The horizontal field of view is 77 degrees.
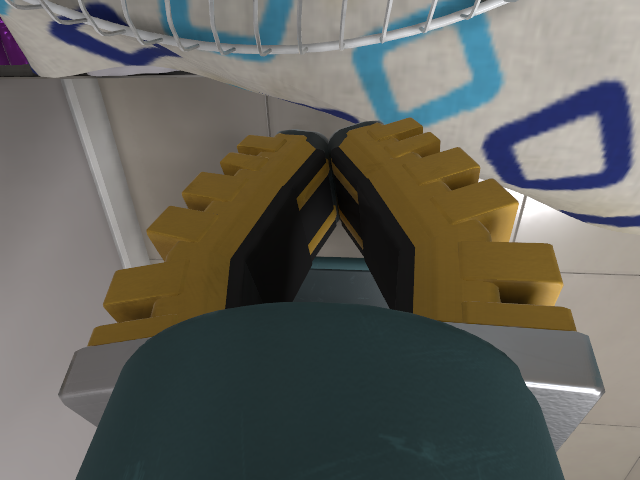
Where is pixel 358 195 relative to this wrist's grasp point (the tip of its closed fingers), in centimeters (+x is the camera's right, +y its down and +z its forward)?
(0.5, 0.4, -2.0)

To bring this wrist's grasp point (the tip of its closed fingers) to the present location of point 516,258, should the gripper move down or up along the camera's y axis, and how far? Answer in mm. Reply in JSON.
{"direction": "down", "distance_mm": 18}

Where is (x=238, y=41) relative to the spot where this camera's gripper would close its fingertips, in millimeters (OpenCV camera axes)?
(-36, -62, 38)

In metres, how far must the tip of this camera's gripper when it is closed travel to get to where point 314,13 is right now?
0.07

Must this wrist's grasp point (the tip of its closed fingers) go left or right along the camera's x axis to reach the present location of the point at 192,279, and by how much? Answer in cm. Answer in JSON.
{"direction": "left", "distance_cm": 2.9}

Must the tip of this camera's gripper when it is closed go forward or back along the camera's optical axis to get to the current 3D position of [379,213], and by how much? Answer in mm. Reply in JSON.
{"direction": "back", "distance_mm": 31}

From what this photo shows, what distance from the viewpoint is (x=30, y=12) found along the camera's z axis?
0.17 meters

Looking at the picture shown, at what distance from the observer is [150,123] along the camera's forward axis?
3.097 feet

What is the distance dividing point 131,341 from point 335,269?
0.44m

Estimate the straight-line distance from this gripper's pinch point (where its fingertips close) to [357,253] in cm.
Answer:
96.3

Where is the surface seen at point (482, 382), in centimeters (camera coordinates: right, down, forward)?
(1.8, 1.6, 4.5)

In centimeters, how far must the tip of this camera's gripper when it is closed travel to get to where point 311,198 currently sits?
1.2

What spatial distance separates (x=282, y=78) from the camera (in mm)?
162

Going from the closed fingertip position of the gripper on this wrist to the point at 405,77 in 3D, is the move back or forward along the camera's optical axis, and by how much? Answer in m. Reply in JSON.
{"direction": "forward", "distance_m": 0.036}

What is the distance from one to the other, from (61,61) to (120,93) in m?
0.82

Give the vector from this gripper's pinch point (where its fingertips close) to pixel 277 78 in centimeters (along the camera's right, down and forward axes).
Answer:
(-2.1, -5.1, 4.5)

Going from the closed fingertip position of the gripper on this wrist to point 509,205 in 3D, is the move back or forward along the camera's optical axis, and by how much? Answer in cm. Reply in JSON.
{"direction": "back", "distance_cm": 3.9}

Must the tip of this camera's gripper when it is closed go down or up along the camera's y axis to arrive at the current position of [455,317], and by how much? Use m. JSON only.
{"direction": "down", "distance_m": 0.027}

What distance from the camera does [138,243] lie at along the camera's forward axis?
109.2cm

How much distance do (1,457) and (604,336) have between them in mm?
1437
